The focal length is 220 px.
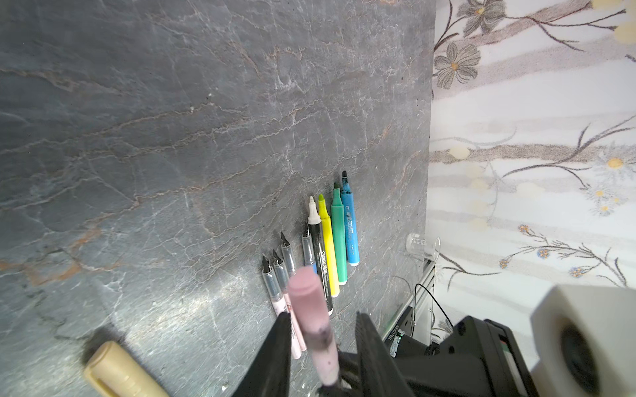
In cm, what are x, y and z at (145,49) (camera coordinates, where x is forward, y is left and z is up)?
(12.4, 10.1, 7.6)

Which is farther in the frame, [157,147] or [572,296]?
[157,147]

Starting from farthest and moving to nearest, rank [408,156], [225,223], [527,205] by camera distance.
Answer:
[527,205] → [408,156] → [225,223]

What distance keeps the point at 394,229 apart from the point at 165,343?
1.199 ft

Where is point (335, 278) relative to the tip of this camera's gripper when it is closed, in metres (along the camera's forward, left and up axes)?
(0.168, -0.013, -0.040)

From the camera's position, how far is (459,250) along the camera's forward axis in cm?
64.0

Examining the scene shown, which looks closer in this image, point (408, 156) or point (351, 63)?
point (351, 63)

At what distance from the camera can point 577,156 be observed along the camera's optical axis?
0.460m

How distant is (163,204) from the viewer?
0.449 ft

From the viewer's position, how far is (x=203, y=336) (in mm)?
163

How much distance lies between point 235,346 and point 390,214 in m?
0.303

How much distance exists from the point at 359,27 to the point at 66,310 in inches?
13.65

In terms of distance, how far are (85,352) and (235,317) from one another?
8.6cm

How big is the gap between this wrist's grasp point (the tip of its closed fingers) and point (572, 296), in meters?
0.090

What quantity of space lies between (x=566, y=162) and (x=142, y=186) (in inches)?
28.07

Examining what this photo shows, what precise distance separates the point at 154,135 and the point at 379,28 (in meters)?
0.318

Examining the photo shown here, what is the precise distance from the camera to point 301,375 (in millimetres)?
254

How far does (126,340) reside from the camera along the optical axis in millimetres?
130

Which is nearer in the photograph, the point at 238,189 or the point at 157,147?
the point at 157,147

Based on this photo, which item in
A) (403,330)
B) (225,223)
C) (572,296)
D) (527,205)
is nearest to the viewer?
(572,296)

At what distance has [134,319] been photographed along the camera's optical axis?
131 mm

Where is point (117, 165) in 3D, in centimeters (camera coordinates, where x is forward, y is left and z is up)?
(11.9, 11.2, 1.6)

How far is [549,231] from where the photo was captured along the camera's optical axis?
512mm

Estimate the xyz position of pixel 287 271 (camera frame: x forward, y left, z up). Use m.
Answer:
(0.214, 0.036, -0.068)

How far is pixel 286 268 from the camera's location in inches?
8.21

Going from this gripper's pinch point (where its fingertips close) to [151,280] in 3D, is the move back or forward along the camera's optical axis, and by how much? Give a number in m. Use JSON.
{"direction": "forward", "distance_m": 0.042}

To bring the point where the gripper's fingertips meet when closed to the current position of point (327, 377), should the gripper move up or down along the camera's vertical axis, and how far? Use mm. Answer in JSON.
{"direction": "down", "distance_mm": 31}
